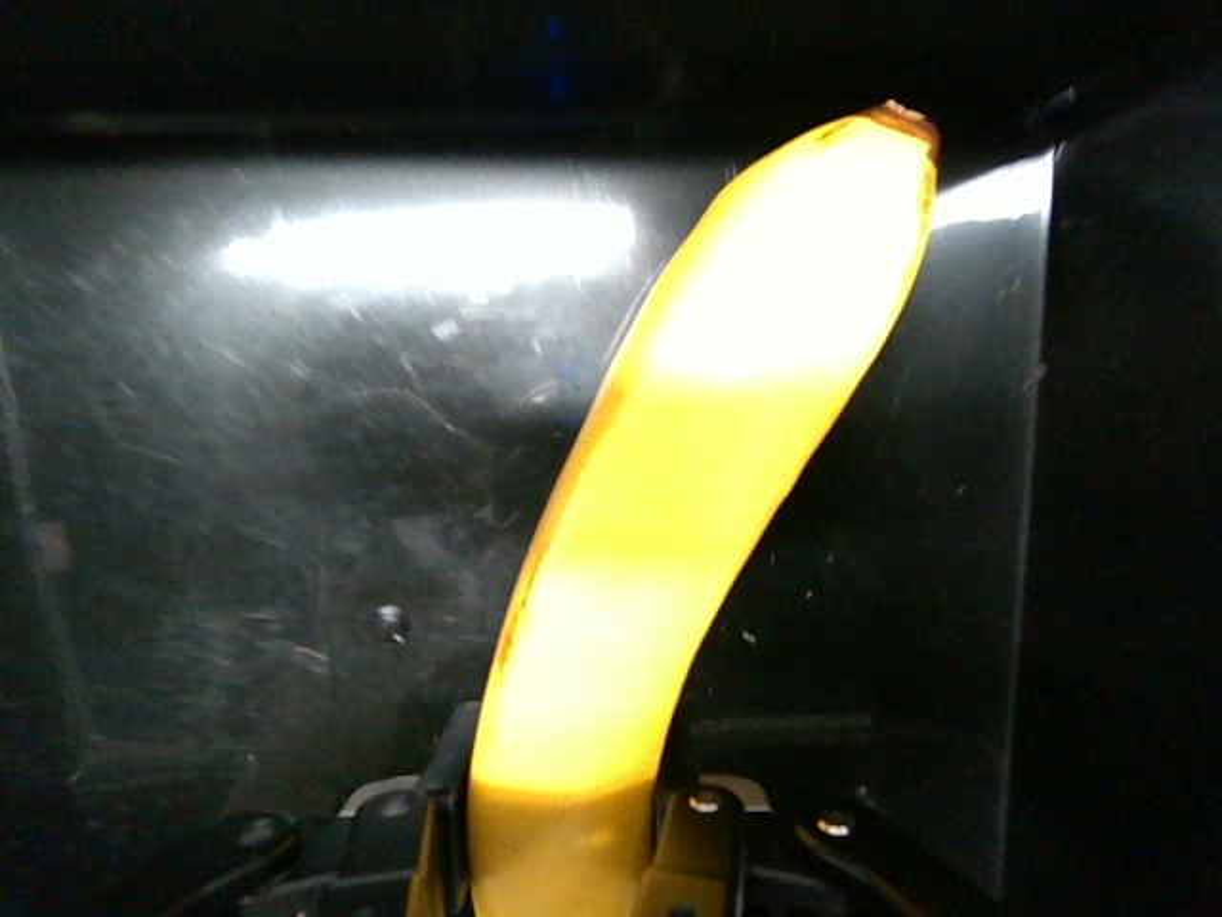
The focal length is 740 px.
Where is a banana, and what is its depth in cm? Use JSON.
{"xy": [770, 314], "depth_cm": 10.3}
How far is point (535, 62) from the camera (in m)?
0.14
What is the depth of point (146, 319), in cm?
15.5
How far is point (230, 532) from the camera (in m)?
0.16
